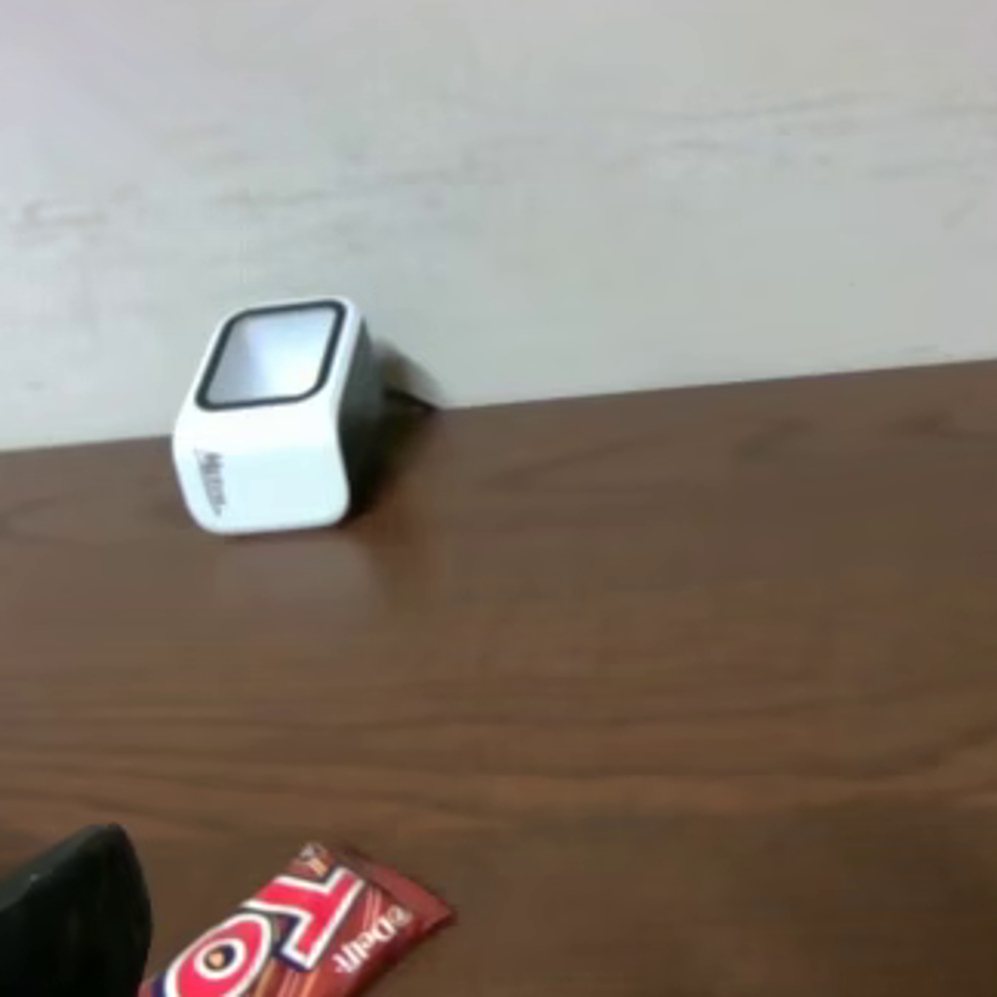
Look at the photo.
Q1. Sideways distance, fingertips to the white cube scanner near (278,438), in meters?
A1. 0.172 meters left

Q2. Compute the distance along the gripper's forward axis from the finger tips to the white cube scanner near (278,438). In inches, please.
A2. ~14.9 inches

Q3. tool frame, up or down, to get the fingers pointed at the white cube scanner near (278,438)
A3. down

